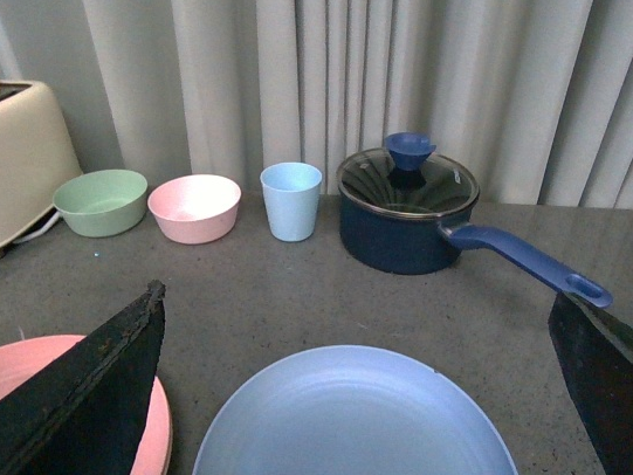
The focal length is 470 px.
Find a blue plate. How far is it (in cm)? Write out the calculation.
Position in the image: (356, 418)
Endpoints: (220, 410), (481, 410)
Span in the image = 481 - 220 = 261 px
True span ~ 20.0 cm
Distance = focal length * true span / span in the image = 470 * 20.0 / 261 = 36.0 cm
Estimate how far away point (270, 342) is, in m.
0.451
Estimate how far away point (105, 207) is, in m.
0.654
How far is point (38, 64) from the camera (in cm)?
62.5
